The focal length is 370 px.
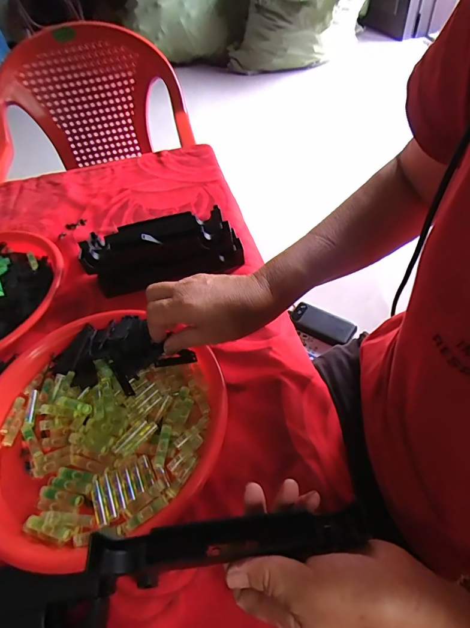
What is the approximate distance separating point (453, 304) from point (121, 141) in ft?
3.23

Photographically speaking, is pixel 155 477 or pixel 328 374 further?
pixel 328 374

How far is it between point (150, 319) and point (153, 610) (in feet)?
0.80

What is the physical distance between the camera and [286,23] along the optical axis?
2334 mm

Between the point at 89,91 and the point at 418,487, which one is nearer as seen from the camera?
the point at 418,487

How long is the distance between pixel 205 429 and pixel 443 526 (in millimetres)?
217

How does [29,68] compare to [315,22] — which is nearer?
[29,68]

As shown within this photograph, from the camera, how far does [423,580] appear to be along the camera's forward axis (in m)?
0.23

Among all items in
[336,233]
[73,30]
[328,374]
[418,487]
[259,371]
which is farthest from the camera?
[73,30]

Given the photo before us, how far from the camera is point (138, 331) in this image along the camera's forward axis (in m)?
0.42

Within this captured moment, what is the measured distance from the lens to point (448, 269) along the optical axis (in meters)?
0.23

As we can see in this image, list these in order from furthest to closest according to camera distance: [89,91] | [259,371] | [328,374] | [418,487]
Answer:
[89,91] → [328,374] → [259,371] → [418,487]

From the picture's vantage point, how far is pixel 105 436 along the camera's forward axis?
0.36 m

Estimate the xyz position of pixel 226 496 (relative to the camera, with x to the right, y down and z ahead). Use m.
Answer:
(-0.008, 0.162, 0.325)

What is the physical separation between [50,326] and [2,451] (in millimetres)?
162

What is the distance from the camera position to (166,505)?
31.8 centimetres

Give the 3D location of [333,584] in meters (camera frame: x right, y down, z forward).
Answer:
(0.059, 0.164, 0.222)

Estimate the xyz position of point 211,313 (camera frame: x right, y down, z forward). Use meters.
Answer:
(-0.023, -0.001, 0.349)

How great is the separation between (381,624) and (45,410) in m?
0.34

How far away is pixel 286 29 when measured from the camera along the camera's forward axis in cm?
233.8

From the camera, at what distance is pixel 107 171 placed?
710 millimetres

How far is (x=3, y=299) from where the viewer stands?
482 millimetres

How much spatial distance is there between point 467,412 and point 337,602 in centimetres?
14.5
